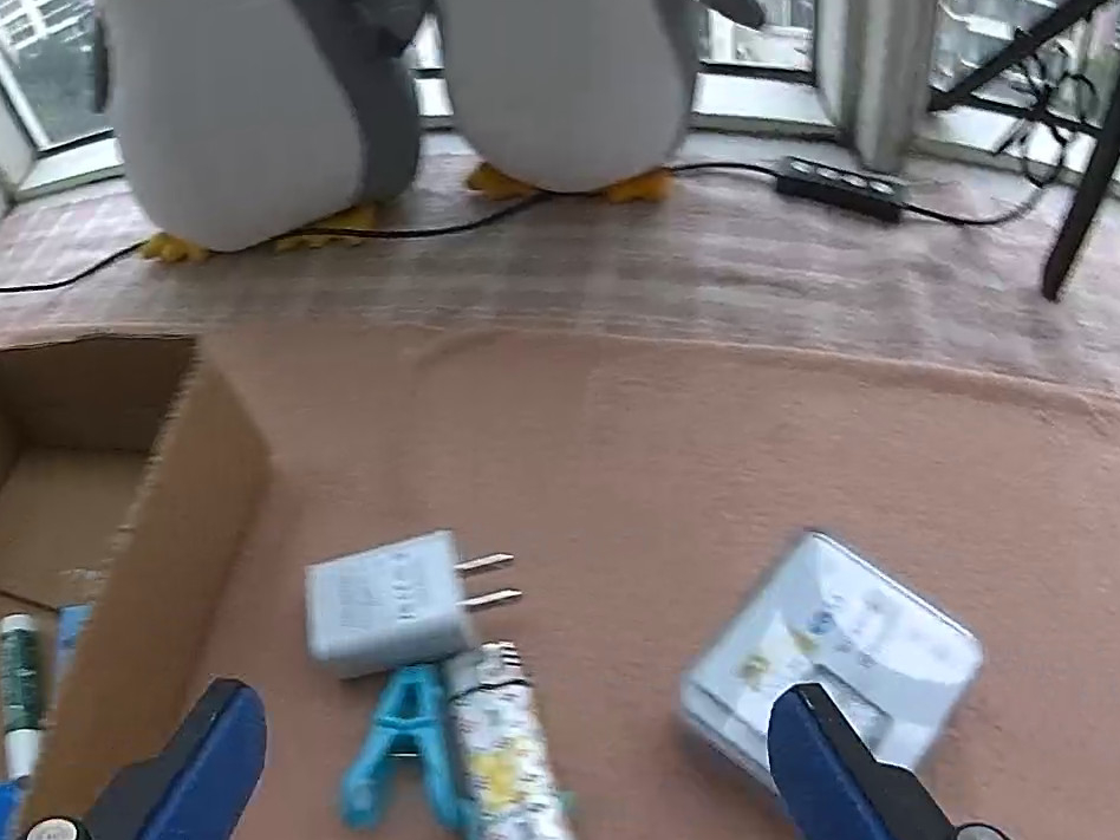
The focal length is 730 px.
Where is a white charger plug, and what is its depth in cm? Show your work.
Pixel: (389, 607)
Edge pixels: (395, 542), (426, 662)
Span in pixels = √((426 − 395)² + (662 − 542)²) = 124 px
Physical span ≈ 3.8 cm
Depth = focal length × physical span / span in pixels = 730 × 3.8 / 124 = 22.4 cm
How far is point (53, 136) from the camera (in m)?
0.512
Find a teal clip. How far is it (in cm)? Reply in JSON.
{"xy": [408, 724], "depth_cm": 20.1}
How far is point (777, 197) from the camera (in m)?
0.333
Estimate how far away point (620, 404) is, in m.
0.270
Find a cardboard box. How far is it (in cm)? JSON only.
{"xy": [99, 468], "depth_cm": 29.4}
